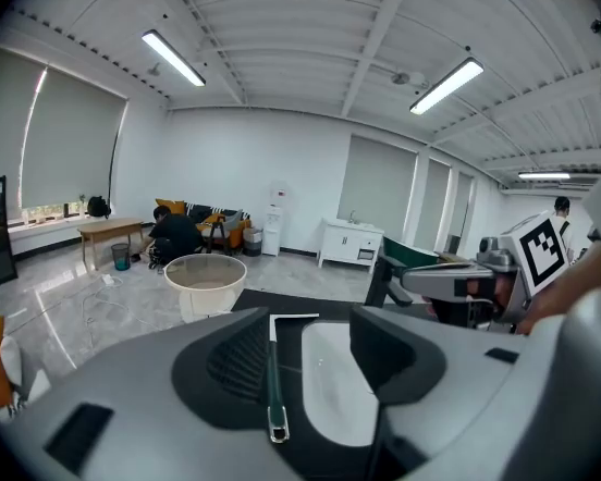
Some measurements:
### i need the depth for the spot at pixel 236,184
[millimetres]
2803 millimetres

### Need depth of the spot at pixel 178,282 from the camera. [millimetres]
1080 millimetres

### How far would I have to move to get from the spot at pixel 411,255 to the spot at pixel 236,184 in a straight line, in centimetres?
324.2 centimetres

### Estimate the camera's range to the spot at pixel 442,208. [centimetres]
287.8 centimetres

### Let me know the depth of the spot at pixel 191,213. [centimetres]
276.0 centimetres

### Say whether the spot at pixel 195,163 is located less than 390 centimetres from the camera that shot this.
yes

